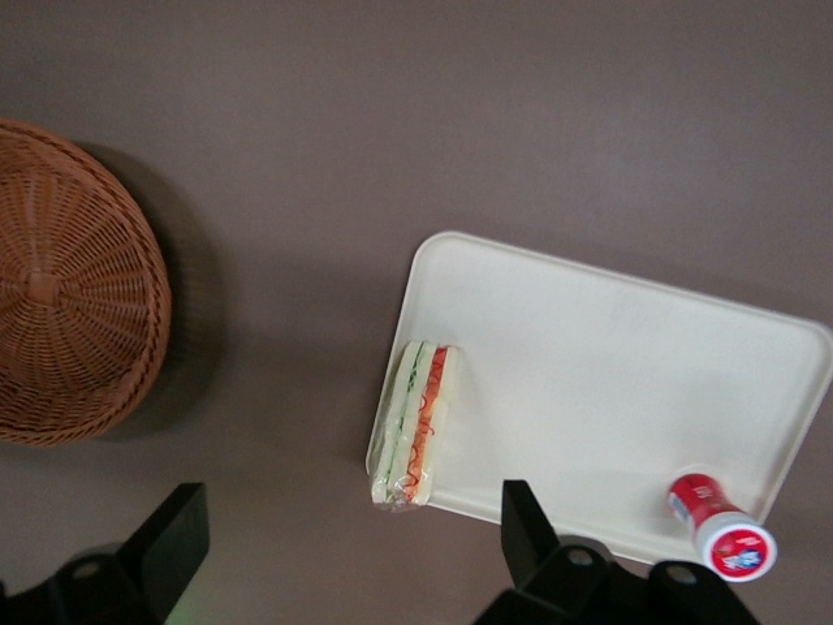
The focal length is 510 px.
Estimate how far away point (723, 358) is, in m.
0.447
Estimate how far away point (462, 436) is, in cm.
49.0
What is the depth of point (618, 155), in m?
0.421
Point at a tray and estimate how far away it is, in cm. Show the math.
Location: (612, 378)
Endpoints: (390, 362), (792, 459)
Size in pixels = √((792 - 390)² + (459 - 362)²) = 414 px
Physical size ≈ 38.1 cm
Depth = focal length × physical size / size in pixels = 510 × 38.1 / 414 = 46.9 cm
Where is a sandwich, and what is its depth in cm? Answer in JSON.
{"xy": [417, 422], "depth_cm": 43.1}
